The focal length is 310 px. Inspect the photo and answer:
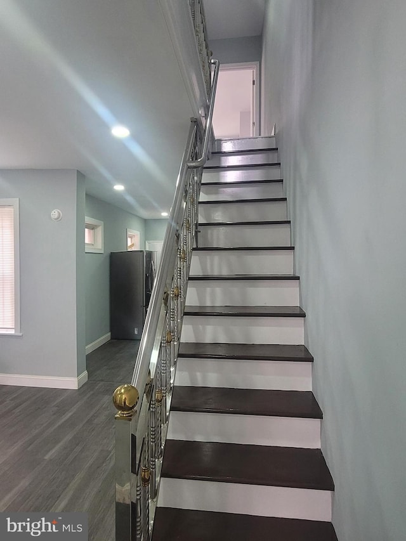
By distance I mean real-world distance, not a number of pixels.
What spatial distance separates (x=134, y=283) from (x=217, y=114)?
520 cm

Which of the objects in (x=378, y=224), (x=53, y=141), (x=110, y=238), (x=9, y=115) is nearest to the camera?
(x=378, y=224)

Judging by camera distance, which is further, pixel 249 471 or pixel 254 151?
pixel 254 151

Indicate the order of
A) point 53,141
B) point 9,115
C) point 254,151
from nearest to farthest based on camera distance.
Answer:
1. point 9,115
2. point 53,141
3. point 254,151

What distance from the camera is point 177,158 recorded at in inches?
138

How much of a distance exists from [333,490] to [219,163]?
10.4 ft

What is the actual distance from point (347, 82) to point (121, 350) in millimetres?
5169

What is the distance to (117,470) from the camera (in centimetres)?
92

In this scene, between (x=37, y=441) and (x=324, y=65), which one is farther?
(x=37, y=441)

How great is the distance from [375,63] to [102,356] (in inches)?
202

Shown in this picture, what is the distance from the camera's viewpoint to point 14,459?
2375mm

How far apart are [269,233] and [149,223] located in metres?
6.45

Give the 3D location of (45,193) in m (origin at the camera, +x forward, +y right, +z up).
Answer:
(3.76, -1.88, 0.92)

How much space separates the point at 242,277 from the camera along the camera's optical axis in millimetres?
2215

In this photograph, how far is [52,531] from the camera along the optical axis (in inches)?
67.6

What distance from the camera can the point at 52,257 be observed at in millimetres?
3775

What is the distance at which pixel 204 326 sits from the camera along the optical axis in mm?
2020

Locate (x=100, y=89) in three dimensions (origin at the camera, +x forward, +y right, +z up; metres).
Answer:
(2.02, -0.66, 1.16)

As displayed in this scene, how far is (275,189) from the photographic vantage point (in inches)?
121

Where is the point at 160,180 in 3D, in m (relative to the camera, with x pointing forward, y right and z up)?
(4.44, -0.60, 1.27)

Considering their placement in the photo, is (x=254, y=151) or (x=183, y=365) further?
(x=254, y=151)

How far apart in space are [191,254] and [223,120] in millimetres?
7531

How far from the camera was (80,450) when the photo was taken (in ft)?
8.06
